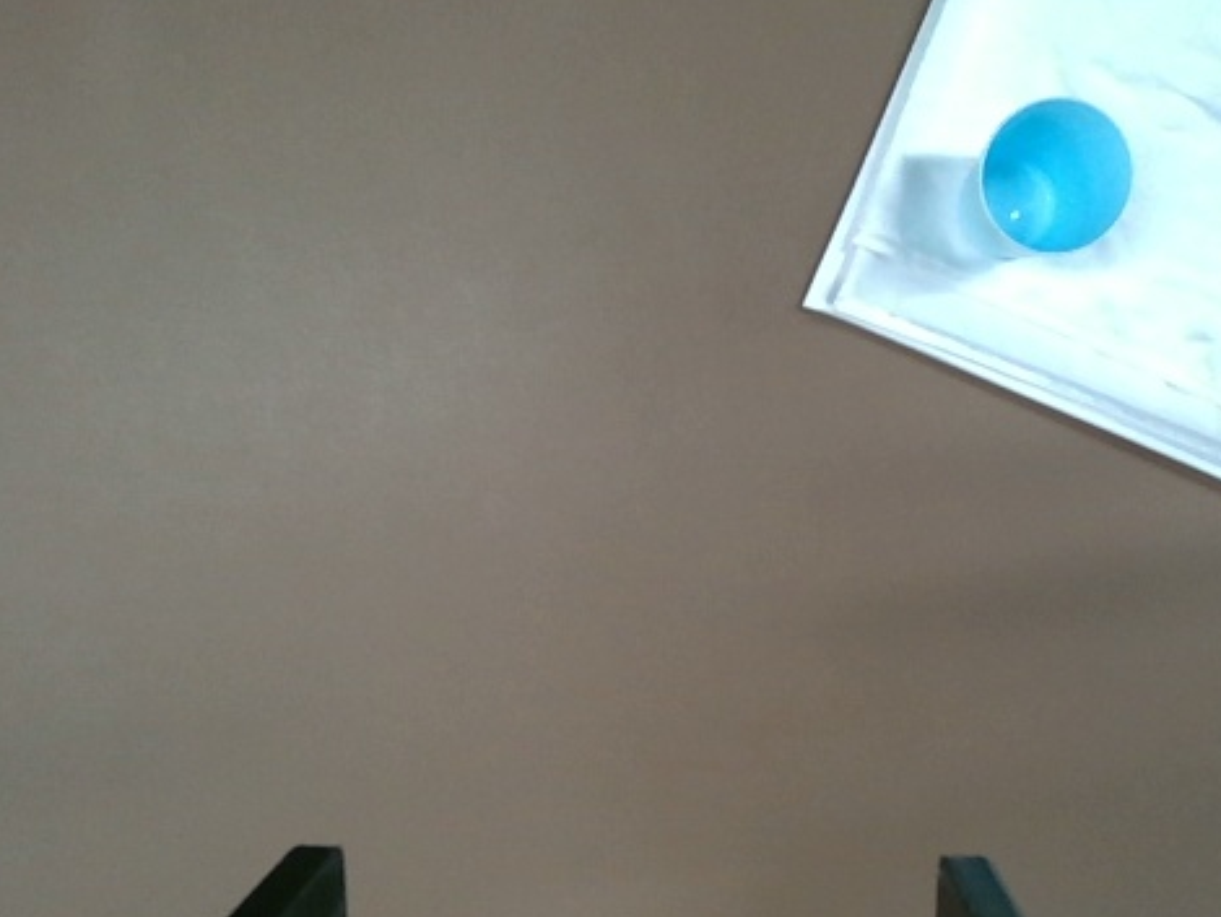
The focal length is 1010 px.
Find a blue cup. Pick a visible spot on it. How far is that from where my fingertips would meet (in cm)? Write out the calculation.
Where the fingertips would meet: pixel (643, 903), depth ≈ 16.4 cm
Blue cup: pixel (1053, 175), depth ≈ 52.1 cm
Forward = object depth - fingertip depth = 52.1 - 16.4 = 35.7 cm
Right of the fingertips ≈ 19.0 cm
Down from the fingertips ≈ -24.3 cm
Distance = √(forward² + right² + down²) = √(35.7² + 19.0² + (-24.3)²) = 47.2 cm
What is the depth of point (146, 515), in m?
0.594
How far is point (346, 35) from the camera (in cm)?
56.2
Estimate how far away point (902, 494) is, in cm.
59.5
